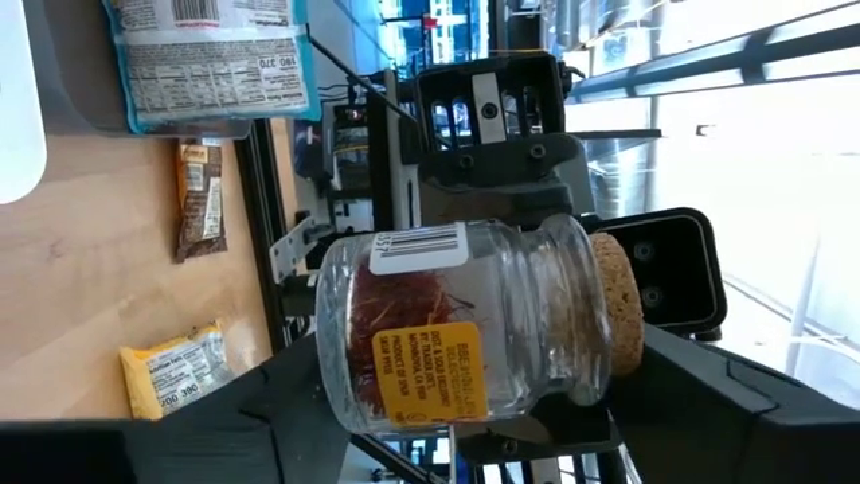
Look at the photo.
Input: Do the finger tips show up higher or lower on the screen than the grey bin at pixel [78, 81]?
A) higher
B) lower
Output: B
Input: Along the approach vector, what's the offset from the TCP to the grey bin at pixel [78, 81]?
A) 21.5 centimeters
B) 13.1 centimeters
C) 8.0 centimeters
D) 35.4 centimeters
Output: A
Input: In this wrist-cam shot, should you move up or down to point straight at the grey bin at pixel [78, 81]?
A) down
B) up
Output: B
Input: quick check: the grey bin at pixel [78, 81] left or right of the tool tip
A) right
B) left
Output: B
